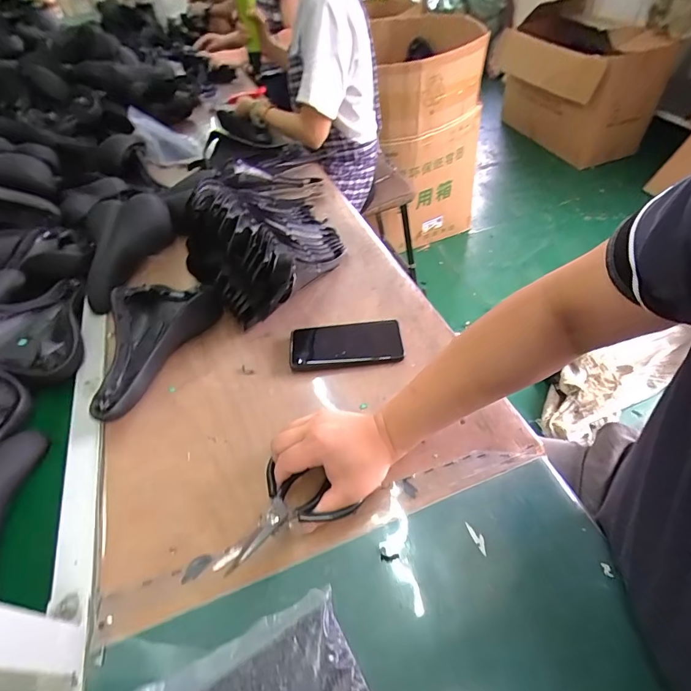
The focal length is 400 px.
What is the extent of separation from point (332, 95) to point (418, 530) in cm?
99.4

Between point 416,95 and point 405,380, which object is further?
point 416,95

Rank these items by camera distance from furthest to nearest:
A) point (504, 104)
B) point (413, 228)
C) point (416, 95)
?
point (504, 104), point (413, 228), point (416, 95)

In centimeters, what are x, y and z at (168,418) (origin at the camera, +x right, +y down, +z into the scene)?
(-23.6, 9.7, 53.6)

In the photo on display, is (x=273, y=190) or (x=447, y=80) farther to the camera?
(x=447, y=80)

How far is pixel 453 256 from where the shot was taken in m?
1.88

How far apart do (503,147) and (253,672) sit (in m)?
2.55

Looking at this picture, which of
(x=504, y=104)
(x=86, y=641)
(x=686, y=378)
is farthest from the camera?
(x=504, y=104)

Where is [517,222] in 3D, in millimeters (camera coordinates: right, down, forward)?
(833, -598, 1957)

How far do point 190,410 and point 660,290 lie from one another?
1.701 feet

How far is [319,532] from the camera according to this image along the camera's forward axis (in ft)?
1.42

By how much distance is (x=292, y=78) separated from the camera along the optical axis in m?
0.96

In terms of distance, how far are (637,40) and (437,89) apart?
3.663 feet

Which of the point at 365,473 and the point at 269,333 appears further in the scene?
the point at 269,333

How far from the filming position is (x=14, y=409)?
542mm

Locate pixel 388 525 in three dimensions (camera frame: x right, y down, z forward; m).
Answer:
(0.045, 0.189, 0.424)

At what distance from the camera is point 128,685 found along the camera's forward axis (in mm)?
357

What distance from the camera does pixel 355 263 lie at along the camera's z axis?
727 mm

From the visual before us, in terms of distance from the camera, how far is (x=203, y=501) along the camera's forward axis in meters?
0.47

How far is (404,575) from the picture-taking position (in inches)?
15.61

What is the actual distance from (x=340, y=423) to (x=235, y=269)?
293mm

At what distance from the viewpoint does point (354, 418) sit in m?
0.46

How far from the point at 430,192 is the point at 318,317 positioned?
126.3cm
